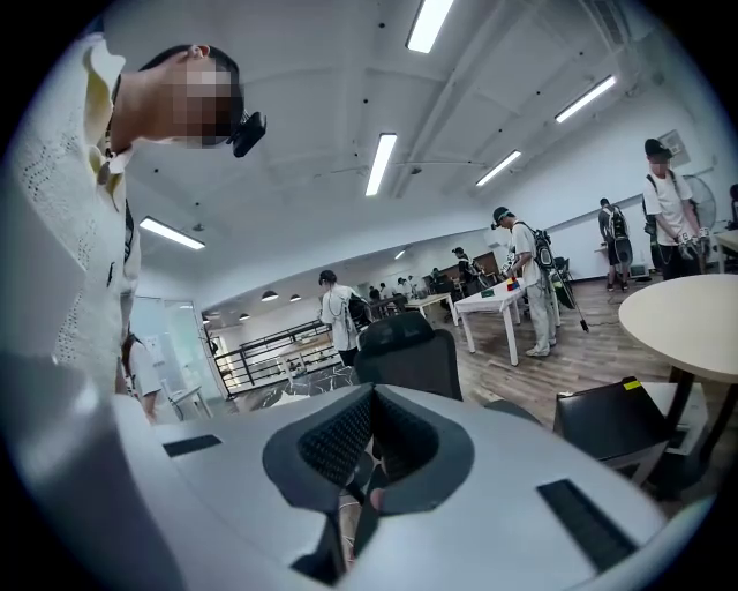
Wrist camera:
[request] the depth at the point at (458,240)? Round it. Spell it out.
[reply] Six hundred twenty-four centimetres
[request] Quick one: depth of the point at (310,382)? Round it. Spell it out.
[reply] One hundred thirty-six centimetres
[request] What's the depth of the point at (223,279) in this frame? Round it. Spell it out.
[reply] Three hundred eighty centimetres
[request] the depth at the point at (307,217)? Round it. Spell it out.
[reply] Four hundred twenty centimetres
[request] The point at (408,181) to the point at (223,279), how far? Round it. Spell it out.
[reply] Five hundred fifty-six centimetres
